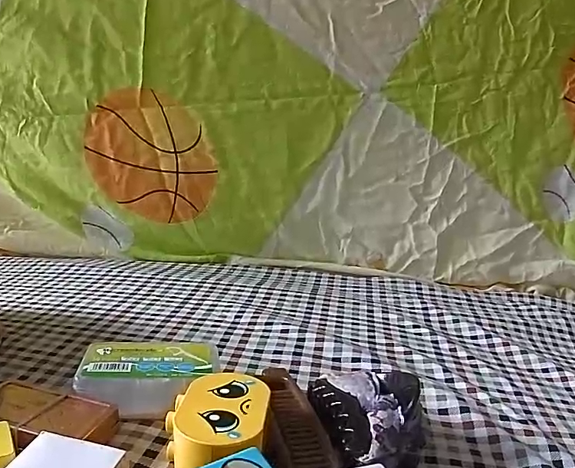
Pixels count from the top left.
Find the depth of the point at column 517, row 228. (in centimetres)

about 51.3 centimeters

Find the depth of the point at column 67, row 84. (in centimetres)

about 49.1 centimeters

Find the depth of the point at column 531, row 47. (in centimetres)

about 47.9 centimeters

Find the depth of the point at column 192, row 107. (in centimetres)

about 50.1 centimeters

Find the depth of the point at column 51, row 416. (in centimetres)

about 18.8 centimeters

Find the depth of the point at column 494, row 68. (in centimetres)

about 48.7 centimeters

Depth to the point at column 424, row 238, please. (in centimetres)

about 52.4 centimeters

